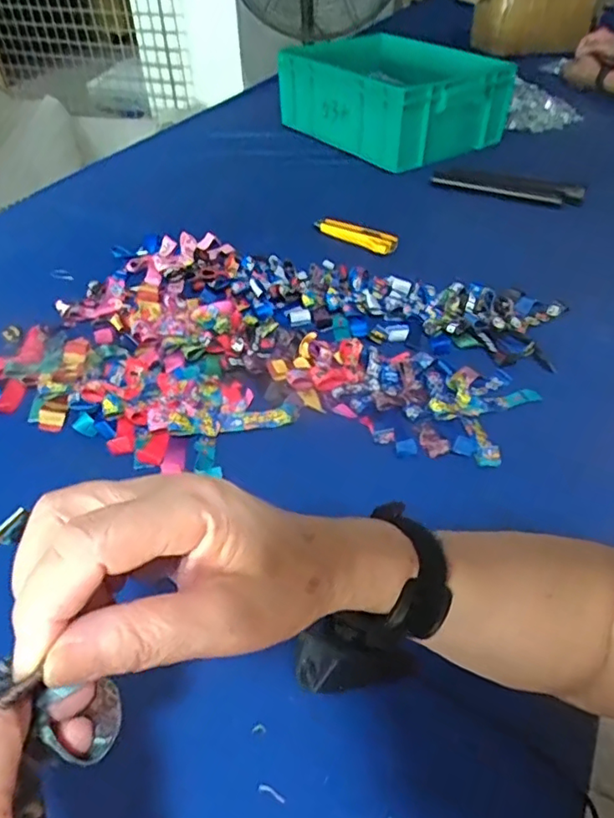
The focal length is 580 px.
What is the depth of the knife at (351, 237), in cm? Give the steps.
Edge pixels: (314, 224), (397, 247)
True span across the view ~ 12.8 cm
Span in pixels = sqrt((397 - 314)**2 + (247 - 224)**2) = 86 px
Depth = focal length * true span / span in pixels = 580 * 12.8 / 86 = 86.3 cm
